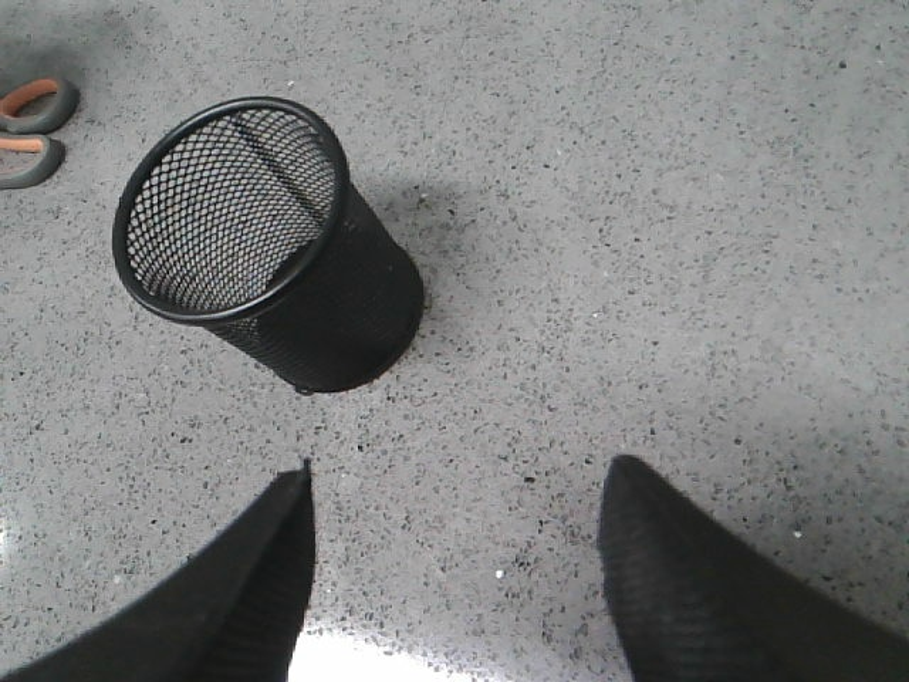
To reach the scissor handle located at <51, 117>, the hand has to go left.
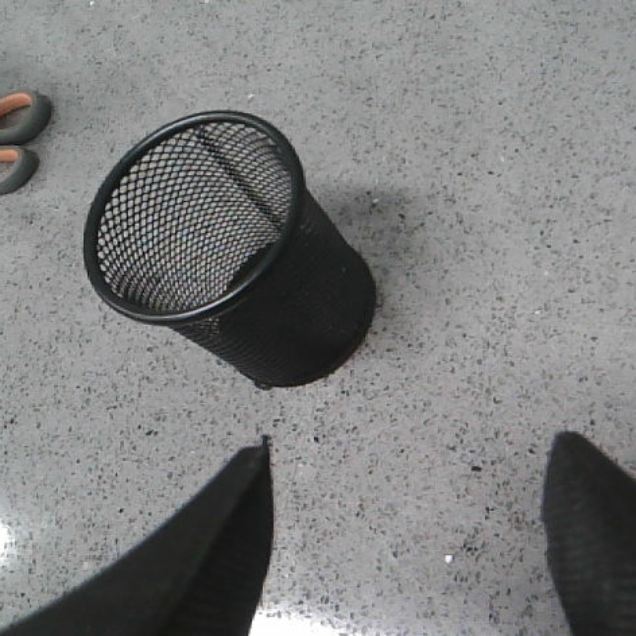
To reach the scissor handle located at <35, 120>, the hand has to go left.
